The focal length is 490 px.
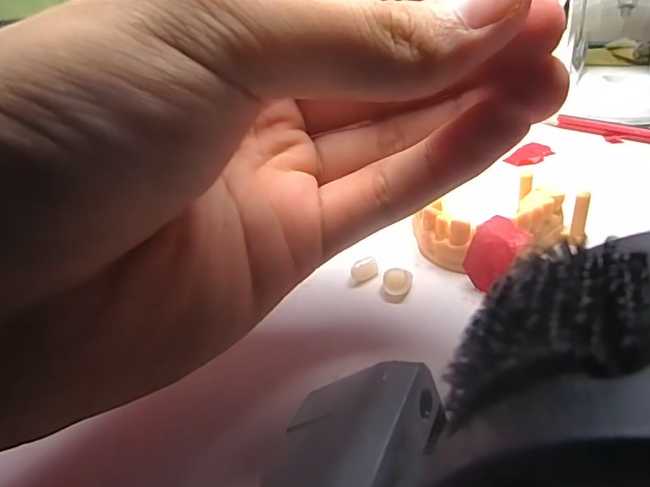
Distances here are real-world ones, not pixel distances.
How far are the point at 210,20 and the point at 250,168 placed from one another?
1.99 inches

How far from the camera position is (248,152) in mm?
128

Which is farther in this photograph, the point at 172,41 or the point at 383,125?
the point at 383,125

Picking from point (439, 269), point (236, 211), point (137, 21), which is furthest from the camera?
point (439, 269)

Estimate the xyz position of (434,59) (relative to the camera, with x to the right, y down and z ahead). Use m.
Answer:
(0.021, -0.036, 0.092)

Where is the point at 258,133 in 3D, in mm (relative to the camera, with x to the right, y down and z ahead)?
(-17, -29, 130)

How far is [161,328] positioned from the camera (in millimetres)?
99

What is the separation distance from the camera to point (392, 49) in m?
0.090

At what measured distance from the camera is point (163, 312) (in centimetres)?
9.9

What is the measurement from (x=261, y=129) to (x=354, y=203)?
32 mm

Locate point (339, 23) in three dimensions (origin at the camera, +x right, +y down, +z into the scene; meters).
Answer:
(0.003, -0.040, 0.087)

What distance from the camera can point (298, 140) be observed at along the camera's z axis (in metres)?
0.133

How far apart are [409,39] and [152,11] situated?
0.146 ft

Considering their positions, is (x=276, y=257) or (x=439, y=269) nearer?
(x=276, y=257)

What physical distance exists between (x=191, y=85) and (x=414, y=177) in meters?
0.059

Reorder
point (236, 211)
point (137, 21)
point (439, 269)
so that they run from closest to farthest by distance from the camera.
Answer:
point (137, 21) → point (236, 211) → point (439, 269)

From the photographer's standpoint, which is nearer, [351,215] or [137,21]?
[137,21]

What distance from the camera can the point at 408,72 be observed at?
3.64 inches

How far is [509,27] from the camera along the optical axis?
0.092 m

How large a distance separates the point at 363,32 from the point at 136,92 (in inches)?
1.61

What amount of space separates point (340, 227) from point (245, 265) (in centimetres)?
2.7

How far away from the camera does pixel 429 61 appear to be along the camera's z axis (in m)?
0.092

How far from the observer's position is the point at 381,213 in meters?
0.124
